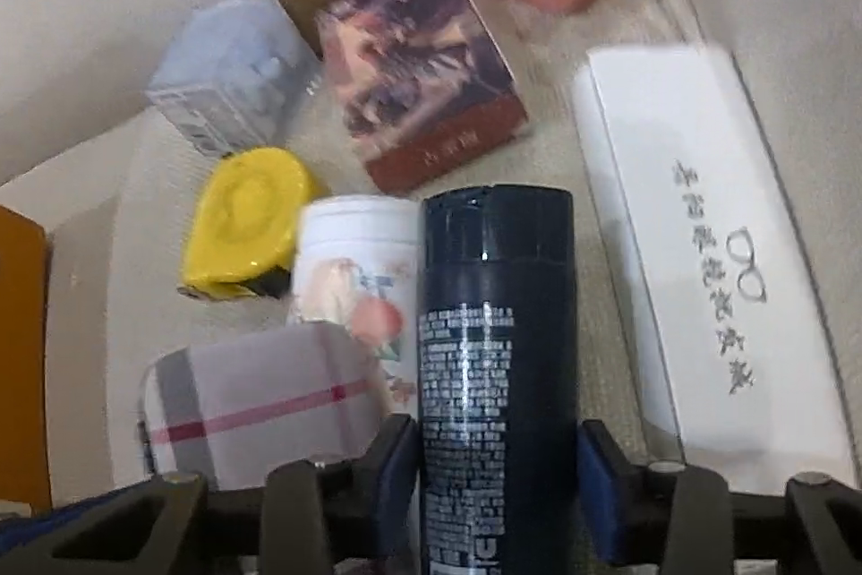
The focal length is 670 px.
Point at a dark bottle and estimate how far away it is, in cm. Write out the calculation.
Position in the image: (497, 292)
Endpoints: (420, 391), (576, 391)
Size in pixels = 576 - 420 = 156 px
Actual size ~ 3.0 cm
Depth = focal length * actual size / size in pixels = 670 * 3.0 / 156 = 12.9 cm
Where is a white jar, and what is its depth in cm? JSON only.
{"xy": [357, 248], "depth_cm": 19.1}
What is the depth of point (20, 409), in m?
0.24
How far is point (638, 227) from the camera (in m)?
0.18
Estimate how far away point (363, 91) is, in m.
0.22
